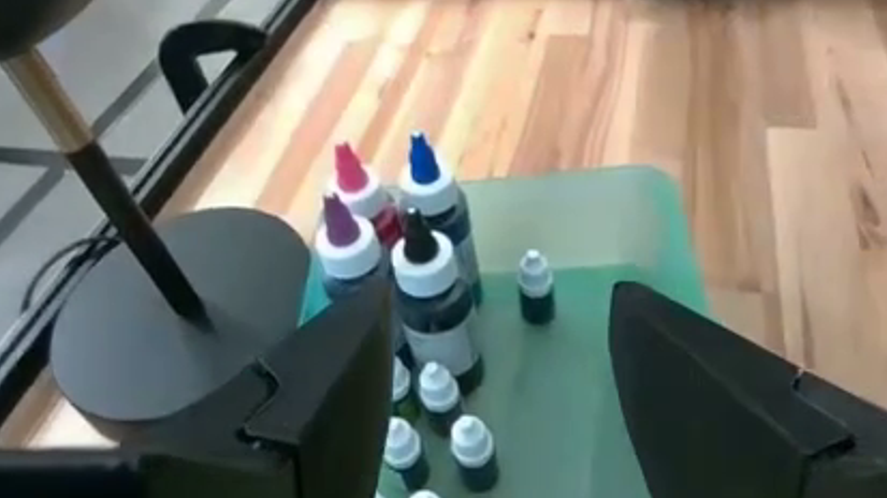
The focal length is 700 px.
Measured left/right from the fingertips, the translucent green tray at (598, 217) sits 7.0 centimetres right.
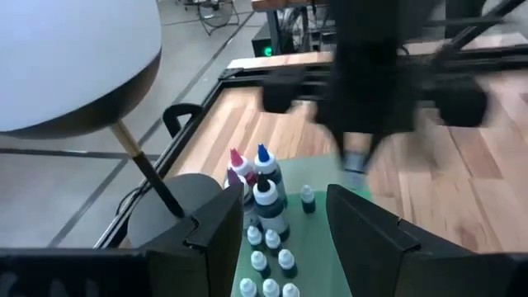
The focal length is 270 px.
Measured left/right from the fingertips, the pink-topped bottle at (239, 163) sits 4.4 centimetres left.
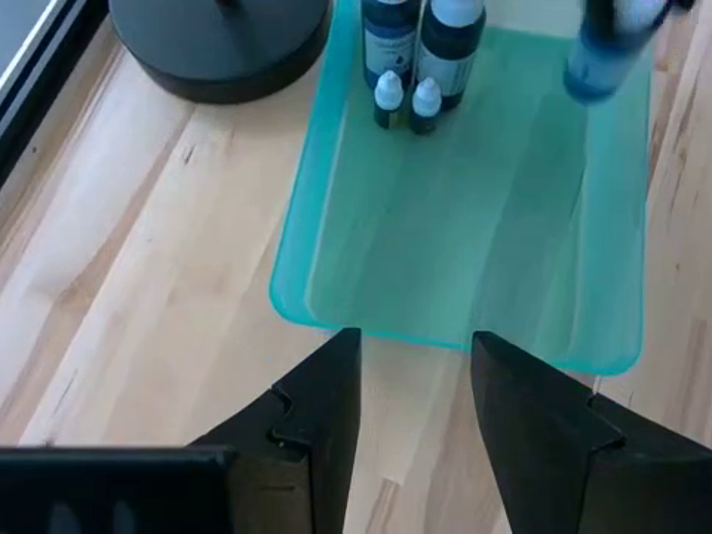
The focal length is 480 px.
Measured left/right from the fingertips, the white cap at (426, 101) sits 1.7 centimetres right.
